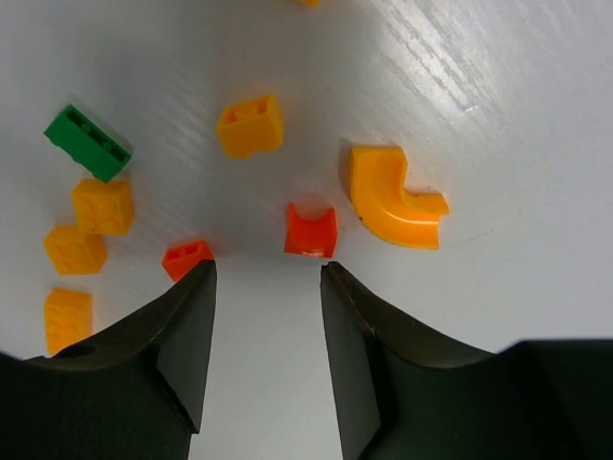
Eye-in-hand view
Toward which side of the frame must the orange curved brick at x=309, y=238 be moved to get to the yellow-orange brick at x=67, y=308? Say left or right.
Answer:
left
Given that the orange lego at x=251, y=125 won't move, must the yellow-orange brick at x=67, y=308 go left or right to reach it?
Answer:
right
In comparison to the yellow-orange brick at x=67, y=308, how is the orange lego at x=251, y=125 placed relative to the camera: farther or closer?
Answer:
closer
On screen, is the orange lego at x=251, y=125 positioned down or up compared with the yellow-orange brick at x=67, y=308?
Answer:
up
If you start at the orange curved brick at x=309, y=238 and move toward the yellow-orange brick at x=67, y=308 in the picture, do you go down or up?
Answer:
down
